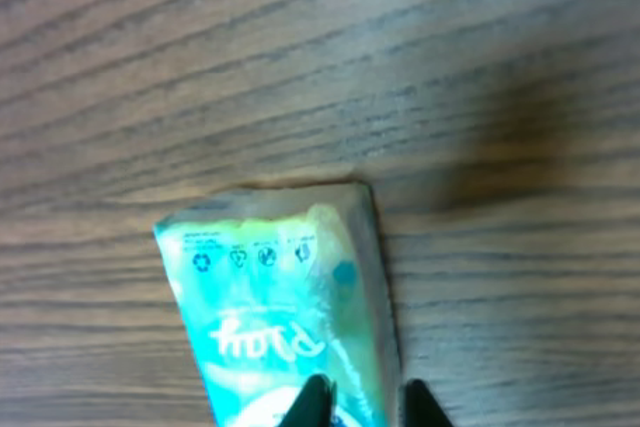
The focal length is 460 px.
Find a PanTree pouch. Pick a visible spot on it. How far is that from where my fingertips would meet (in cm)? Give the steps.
Where the fingertips would meet: at (379, 401), depth ≈ 9.5 cm
PanTree pouch: at (270, 250), depth ≈ 10.3 cm
Forward = object depth − fingertip depth = 10.3 − 9.5 = 0.8 cm
Right of the fingertips ≈ -2.5 cm
Down from the fingertips ≈ -3.1 cm
Distance = √(forward² + right² + down²) = √(0.8² + (-2.5)² + (-3.1)²) = 4.1 cm
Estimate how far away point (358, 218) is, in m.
0.114
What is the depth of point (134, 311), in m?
0.154
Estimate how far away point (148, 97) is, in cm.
12.7
